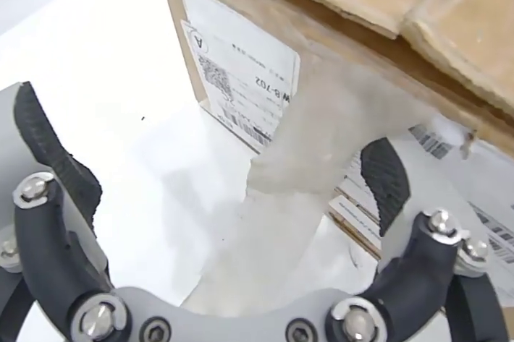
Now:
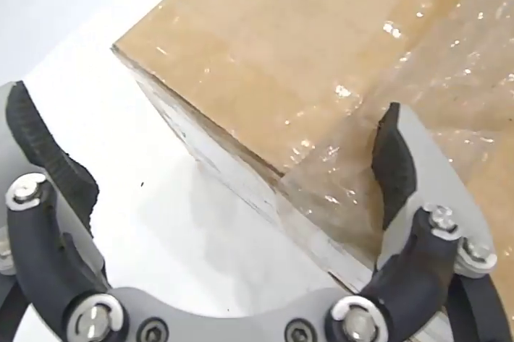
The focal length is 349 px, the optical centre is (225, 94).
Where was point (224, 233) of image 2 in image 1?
[222, 170]
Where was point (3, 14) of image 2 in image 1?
out of view
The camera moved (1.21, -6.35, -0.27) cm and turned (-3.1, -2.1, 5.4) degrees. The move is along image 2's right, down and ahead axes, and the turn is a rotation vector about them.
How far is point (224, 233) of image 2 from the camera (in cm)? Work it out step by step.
Match in image 1: (222, 170)
Lens distortion: small
Corrected for the turn = (222, 170) rotated by (3.1, 2.1, -5.4) degrees = (241, 150)
Shift in y = 150 − 233 = -83 px
Pixels from centre = 150 − 94 = 56 px
Depth = (focal length × move down − pixels from centre × move ahead) / shift = (349 × (-6.35) − 56 × (-0.27)) / (-83) = (-2216.15 − (-15.12)) / (-83) = -2201.03 / (-83) = 26.5 cm
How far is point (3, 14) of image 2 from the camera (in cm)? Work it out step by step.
Match in image 1: out of view, so can't triangulate
Estimated depth ≈ 139.3 cm
